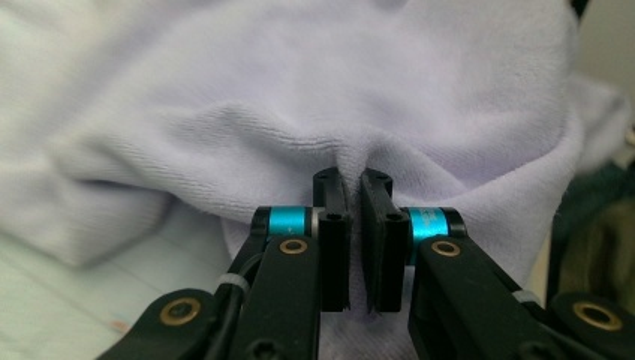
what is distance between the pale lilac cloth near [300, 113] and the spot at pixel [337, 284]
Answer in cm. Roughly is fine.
11 centimeters
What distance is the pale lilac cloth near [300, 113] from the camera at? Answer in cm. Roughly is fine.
17 centimeters
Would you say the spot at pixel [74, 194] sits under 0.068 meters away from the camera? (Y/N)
N
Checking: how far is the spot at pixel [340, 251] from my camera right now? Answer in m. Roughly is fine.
0.08 meters
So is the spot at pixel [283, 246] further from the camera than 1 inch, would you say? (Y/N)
Y
